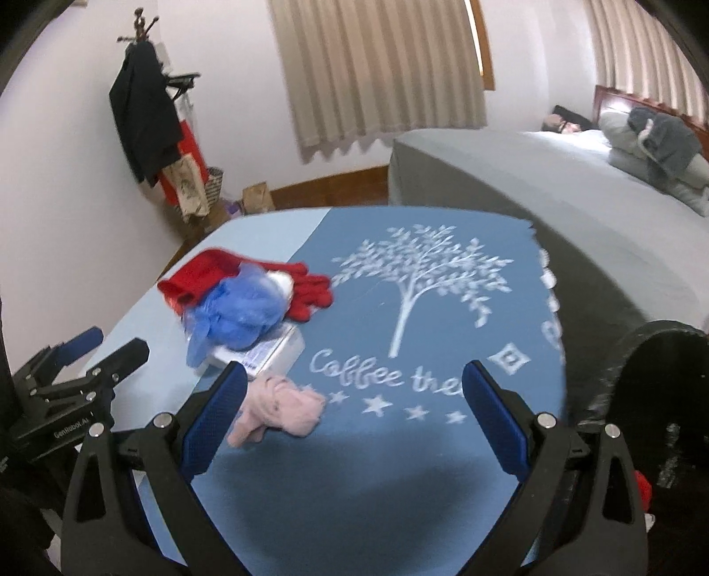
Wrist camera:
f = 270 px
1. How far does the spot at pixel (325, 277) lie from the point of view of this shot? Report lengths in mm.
288 millimeters
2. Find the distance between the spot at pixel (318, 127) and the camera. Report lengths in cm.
172.5 centimeters
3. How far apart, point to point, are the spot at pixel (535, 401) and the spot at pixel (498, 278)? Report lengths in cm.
14.2 centimeters
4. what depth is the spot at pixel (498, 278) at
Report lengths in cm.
25.8 centimeters
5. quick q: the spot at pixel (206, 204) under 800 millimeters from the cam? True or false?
false
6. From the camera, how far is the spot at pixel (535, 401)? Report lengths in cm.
15.2 centimeters
